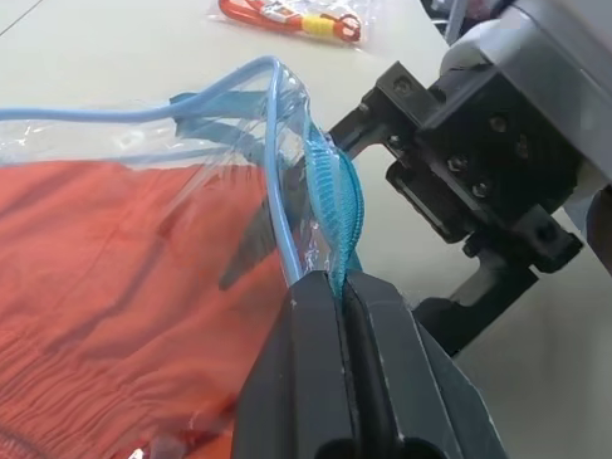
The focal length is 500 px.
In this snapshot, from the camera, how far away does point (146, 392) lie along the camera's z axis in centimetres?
13.3

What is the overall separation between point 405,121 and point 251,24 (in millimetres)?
395

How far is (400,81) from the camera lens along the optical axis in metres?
0.157

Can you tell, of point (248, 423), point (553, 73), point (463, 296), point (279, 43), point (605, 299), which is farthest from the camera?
point (279, 43)

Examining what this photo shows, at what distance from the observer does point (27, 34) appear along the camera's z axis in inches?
18.10

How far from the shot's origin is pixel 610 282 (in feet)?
0.836

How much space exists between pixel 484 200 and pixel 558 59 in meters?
0.043

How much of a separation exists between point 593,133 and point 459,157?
32mm

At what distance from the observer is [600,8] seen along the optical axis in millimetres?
107

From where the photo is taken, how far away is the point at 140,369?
139 mm

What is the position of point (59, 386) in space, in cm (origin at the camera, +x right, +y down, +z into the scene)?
(-6.9, 4.4, 13.3)

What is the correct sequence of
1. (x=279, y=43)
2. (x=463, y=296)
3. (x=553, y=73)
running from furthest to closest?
(x=279, y=43), (x=463, y=296), (x=553, y=73)

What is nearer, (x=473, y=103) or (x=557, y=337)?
(x=473, y=103)

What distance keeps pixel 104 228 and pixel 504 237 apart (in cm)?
14.1

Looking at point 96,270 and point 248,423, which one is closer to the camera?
point 248,423

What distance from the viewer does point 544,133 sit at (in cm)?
12.8

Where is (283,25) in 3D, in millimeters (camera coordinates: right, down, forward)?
(-22, -197, 486)

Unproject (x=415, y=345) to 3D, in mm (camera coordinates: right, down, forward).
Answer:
(15, 16, 67)

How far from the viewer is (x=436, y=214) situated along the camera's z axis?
0.561 feet

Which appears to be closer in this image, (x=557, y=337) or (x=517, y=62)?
(x=517, y=62)

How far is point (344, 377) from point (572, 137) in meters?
0.094

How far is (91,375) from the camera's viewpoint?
0.447 ft
